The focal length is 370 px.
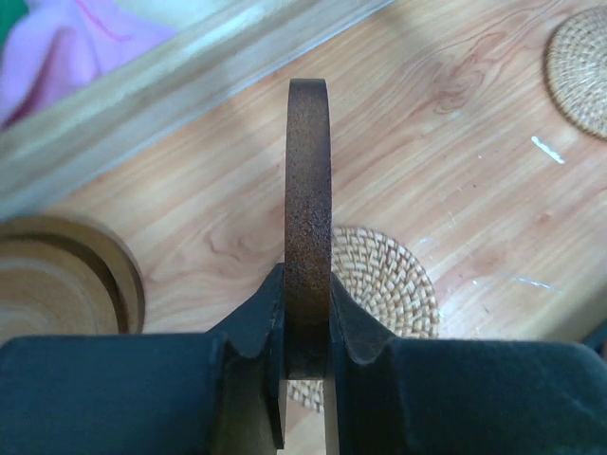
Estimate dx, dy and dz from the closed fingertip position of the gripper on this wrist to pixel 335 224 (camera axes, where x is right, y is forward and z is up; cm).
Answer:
(1.6, 7.6, 2.3)

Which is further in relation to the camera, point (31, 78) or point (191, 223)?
point (191, 223)

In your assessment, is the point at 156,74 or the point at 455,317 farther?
the point at 455,317

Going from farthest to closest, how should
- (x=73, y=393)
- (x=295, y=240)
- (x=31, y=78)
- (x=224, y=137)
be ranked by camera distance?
(x=224, y=137), (x=31, y=78), (x=295, y=240), (x=73, y=393)

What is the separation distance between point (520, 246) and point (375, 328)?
18.8cm

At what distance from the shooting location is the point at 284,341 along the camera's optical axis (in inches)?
3.67

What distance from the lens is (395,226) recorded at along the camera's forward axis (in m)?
0.23

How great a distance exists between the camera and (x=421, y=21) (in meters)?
0.25

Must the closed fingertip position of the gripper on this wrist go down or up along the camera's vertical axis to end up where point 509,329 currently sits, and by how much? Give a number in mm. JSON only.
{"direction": "down", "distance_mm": 41}

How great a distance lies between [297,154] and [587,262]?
0.23 meters

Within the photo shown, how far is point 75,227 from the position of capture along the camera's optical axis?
204 mm

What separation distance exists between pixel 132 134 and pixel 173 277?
0.08 m

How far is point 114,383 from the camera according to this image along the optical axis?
0.03 metres

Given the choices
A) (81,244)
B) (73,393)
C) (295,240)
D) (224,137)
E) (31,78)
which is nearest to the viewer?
(73,393)

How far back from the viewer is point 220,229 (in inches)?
8.69

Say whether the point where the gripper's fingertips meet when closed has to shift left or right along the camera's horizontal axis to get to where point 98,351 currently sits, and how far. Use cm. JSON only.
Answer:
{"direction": "left", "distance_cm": 1.8}

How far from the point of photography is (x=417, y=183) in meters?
0.23

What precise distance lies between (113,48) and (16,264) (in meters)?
0.13

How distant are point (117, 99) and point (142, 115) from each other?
21 millimetres

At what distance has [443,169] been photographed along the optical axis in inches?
9.34

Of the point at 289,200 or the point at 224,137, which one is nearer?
the point at 289,200

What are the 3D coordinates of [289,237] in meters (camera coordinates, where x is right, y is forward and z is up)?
(-0.005, 0.092, -0.002)

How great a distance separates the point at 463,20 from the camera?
10.11 inches

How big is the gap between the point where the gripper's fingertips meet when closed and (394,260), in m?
0.09

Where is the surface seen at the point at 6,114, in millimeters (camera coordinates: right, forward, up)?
(-139, 168, 54)

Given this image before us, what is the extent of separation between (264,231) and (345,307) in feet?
0.42

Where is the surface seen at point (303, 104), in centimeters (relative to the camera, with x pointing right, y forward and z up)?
(-0.2, 10.4, 3.6)
